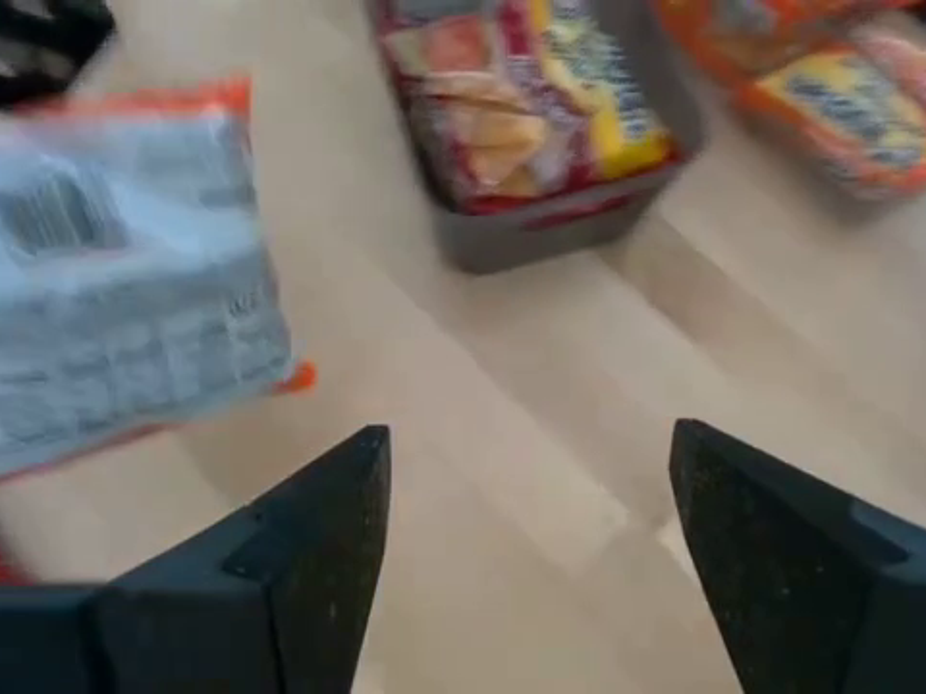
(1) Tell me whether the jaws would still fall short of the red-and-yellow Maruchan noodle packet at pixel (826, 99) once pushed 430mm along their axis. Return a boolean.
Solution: false
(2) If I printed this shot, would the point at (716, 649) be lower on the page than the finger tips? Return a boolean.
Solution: True.
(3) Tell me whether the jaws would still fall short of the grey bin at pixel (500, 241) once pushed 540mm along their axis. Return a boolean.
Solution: false
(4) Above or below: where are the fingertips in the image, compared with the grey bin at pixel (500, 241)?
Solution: In the image, the fingertips are below the grey bin at pixel (500, 241).
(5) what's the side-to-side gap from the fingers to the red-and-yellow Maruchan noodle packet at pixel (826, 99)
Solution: My estimate is 7.2in right.
